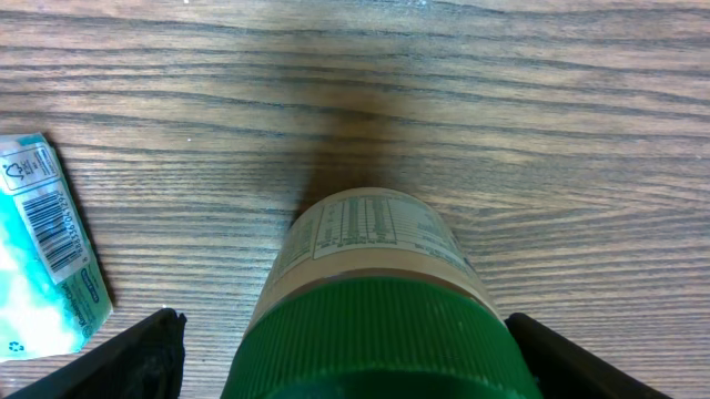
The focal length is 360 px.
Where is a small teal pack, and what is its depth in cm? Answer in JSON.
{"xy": [56, 303], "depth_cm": 12.0}
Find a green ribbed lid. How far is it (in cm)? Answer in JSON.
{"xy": [375, 337], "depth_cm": 6.1}
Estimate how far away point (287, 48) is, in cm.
11.5
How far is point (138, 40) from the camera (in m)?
0.11
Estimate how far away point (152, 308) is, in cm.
14.8
